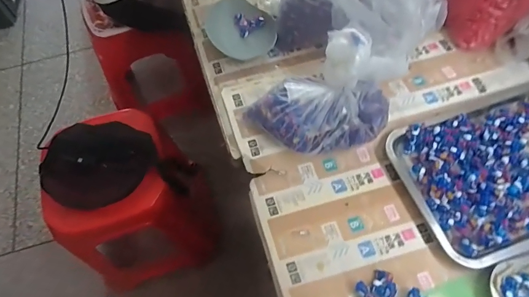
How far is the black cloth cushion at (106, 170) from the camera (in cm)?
79.7
